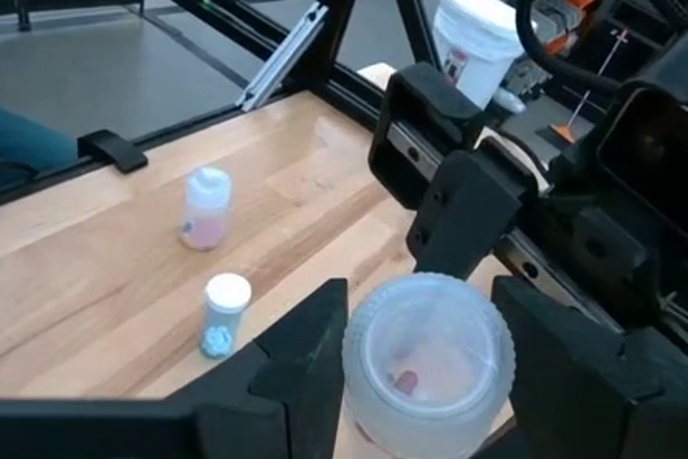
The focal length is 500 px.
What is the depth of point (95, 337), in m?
0.32
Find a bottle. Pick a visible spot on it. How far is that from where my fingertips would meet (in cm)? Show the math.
Where the fingertips would meet: at (417, 295), depth ≈ 10.9 cm
Bottle: at (209, 185), depth ≈ 36.7 cm
Forward = object depth - fingertip depth = 36.7 - 10.9 = 25.8 cm
Right of the fingertips ≈ -12.7 cm
Down from the fingertips ≈ -3.7 cm
Distance = sqrt(forward^2 + right^2 + down^2) = sqrt(25.8^2 + (-12.7)^2 + (-3.7)^2) = 29.0 cm
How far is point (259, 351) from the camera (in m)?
0.07
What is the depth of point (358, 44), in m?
2.82
